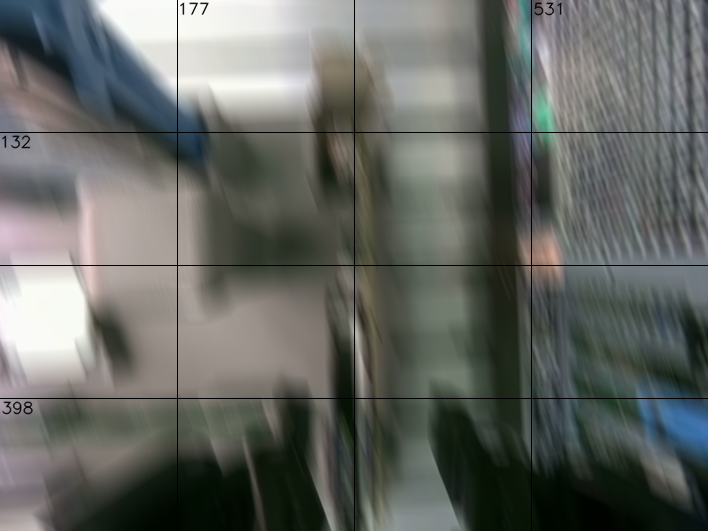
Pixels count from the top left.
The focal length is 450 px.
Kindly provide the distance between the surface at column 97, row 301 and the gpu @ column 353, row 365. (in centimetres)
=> 9.0 cm.
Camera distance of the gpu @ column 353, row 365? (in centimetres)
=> 16.0 cm.
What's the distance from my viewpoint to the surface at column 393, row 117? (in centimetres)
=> 24.1 cm.
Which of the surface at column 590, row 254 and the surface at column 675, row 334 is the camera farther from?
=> The surface at column 590, row 254.
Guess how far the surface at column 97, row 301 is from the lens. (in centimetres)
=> 9.5 cm.
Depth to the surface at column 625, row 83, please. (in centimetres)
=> 14.2 cm.
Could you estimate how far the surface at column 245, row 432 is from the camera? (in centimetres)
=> 21.3 cm.
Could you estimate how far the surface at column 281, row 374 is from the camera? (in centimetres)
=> 23.8 cm.
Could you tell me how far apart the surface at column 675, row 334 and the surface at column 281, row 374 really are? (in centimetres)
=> 17.6 cm.
